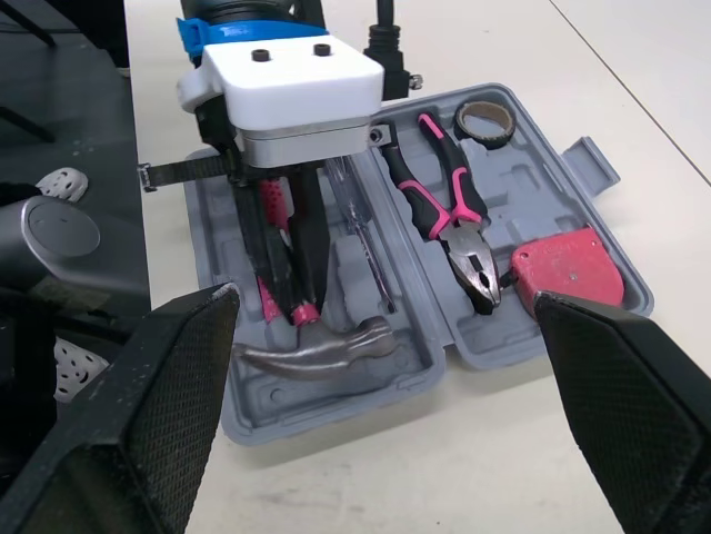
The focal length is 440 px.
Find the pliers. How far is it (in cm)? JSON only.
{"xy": [458, 228], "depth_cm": 27.1}
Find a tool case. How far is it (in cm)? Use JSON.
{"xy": [537, 191], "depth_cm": 29.4}
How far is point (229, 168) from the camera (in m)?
0.197
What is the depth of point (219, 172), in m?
0.213
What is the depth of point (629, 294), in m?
0.250
